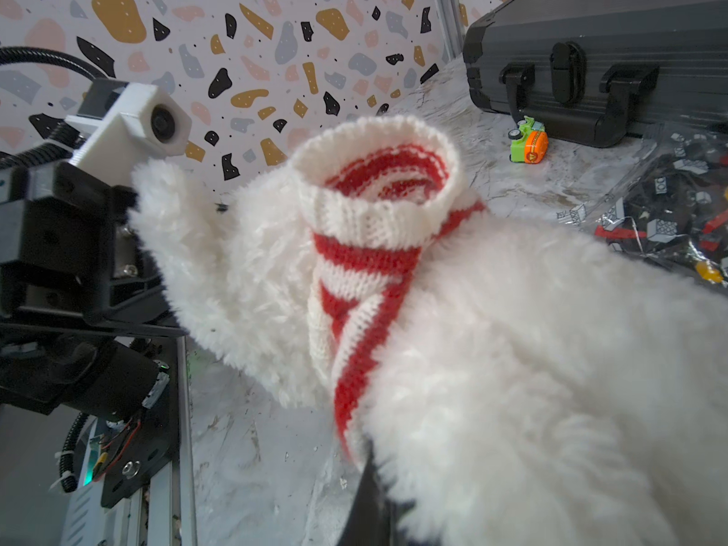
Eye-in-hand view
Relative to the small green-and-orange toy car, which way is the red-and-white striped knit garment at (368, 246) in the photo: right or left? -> left
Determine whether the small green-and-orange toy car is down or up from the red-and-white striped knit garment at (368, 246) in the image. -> up
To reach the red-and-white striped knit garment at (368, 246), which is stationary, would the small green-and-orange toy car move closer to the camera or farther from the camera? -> closer
